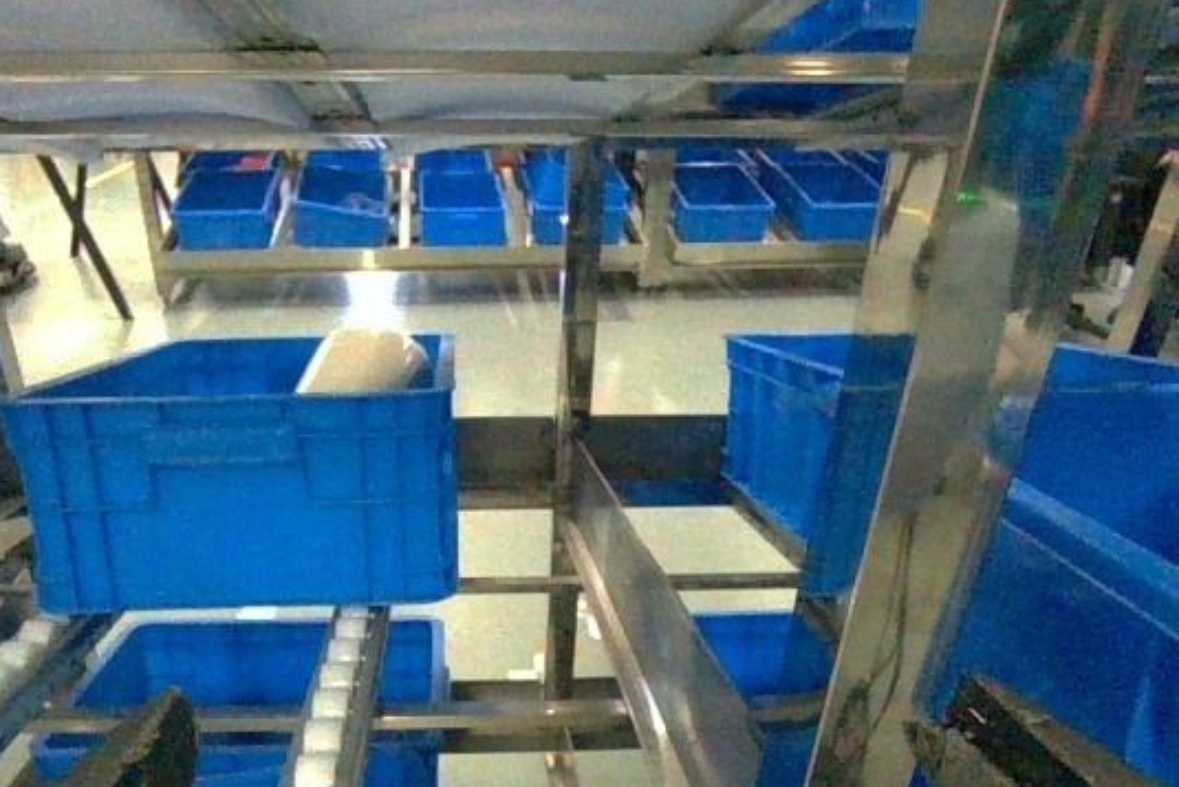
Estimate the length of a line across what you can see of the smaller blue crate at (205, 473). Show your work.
Real span: about 30.4 cm
Endpoints: (25, 479), (456, 467)
Apparent span = sqrt((456 - 25)^2 + (479 - 467)^2) = 431 px
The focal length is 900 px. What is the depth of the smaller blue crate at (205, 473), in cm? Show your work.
Depth = focal length * real span / apparent span = 900 * 30.4 / 431 = 63.5 cm
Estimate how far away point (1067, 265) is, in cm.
21.7
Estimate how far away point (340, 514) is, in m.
0.64
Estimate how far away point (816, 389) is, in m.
0.79
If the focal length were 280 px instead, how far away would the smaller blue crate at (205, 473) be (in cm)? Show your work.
Depth = focal length * real span / apparent span = 280 * 30.4 / 431 = 19.7 cm
